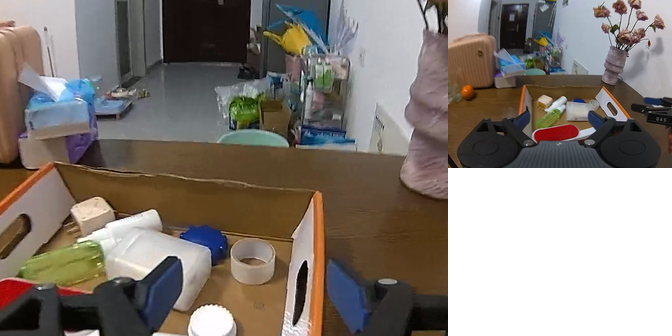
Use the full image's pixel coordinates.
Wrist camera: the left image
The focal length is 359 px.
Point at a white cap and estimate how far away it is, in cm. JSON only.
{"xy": [213, 323], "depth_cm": 27.8}
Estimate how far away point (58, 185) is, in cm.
39.9
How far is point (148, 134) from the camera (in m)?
2.689
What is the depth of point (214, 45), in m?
4.528
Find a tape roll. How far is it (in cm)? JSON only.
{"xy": [254, 259], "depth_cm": 35.5}
